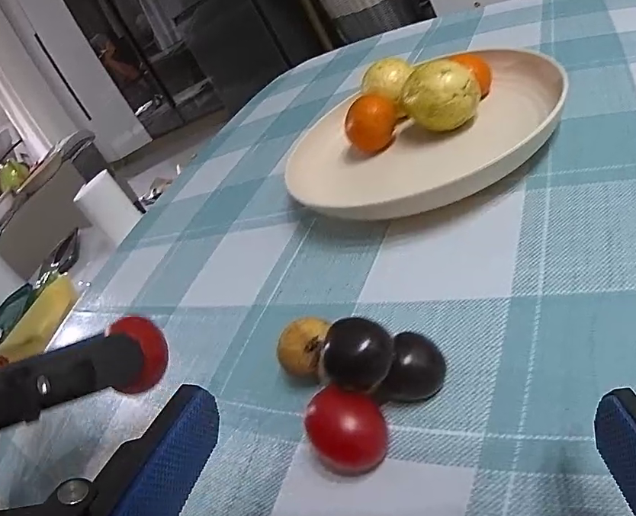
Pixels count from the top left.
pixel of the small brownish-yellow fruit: <300, 344>
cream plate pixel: <354, 188>
